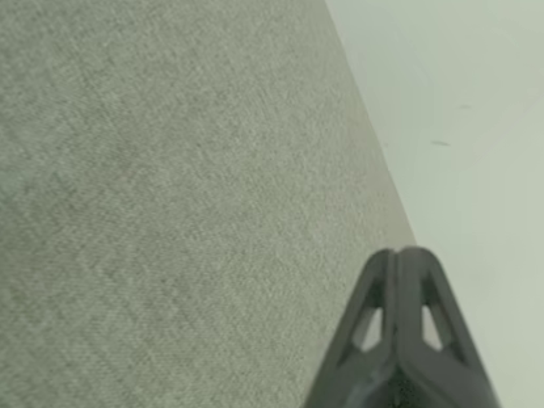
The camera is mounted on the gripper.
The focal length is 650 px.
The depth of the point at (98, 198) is 17.2 centimeters.
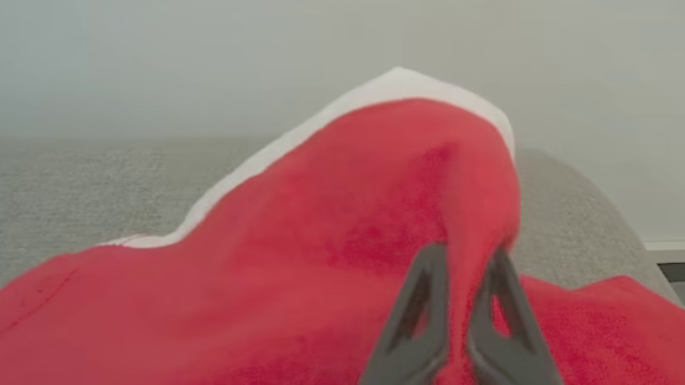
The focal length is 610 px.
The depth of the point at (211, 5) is 46.1 centimeters.
